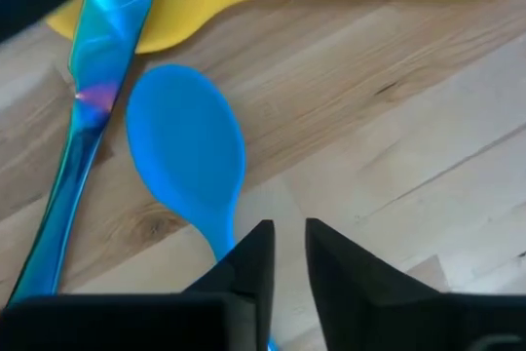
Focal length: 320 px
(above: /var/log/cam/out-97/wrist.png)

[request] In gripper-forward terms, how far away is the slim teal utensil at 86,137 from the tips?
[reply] 2.3 cm.
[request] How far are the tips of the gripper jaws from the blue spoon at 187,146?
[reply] 5.2 cm.
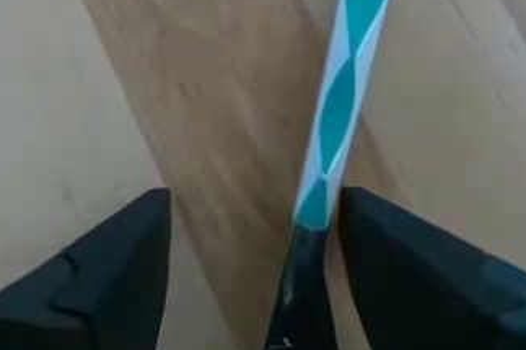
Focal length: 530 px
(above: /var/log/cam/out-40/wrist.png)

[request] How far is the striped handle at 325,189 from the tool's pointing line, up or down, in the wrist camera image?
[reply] Up 0.9 cm.
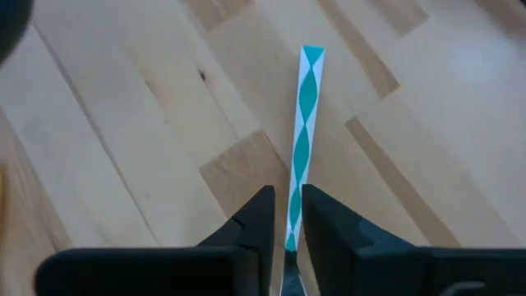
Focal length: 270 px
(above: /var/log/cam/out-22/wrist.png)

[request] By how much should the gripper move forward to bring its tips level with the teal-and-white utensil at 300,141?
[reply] 5.4 cm.
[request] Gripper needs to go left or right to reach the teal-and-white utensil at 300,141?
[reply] Right.
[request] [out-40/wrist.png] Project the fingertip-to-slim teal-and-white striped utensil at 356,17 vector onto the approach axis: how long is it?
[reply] 0.8 cm.
